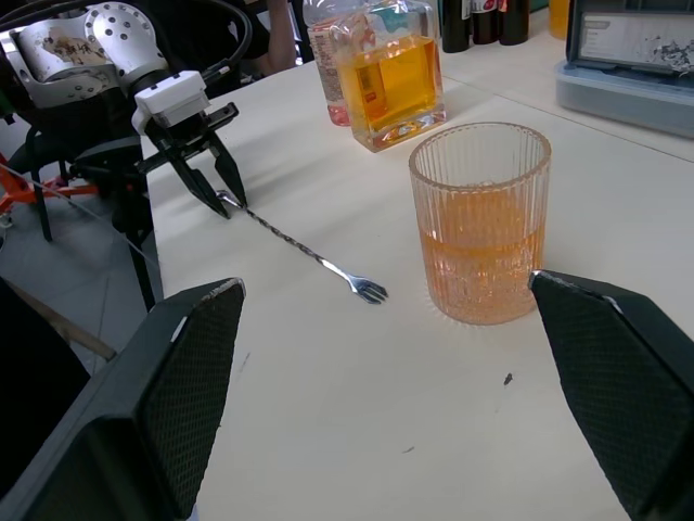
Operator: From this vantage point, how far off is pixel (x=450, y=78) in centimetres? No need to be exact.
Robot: 53 cm
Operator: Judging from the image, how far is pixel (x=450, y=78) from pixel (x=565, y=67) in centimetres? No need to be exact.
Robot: 16 cm
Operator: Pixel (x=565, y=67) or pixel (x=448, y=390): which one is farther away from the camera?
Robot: pixel (x=565, y=67)
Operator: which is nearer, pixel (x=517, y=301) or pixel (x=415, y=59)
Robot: pixel (x=517, y=301)
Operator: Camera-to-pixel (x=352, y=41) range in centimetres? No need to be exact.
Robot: 39 cm
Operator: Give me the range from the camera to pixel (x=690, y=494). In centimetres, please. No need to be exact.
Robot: 6 cm
